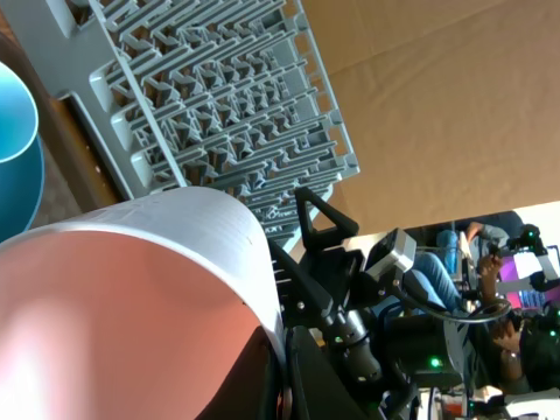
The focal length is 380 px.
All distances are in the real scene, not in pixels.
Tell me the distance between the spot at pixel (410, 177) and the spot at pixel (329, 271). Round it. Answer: about 57cm
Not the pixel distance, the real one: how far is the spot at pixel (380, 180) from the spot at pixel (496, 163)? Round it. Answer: about 24cm
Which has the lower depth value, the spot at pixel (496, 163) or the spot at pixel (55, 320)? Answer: the spot at pixel (55, 320)
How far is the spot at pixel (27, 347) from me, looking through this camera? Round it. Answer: about 11cm
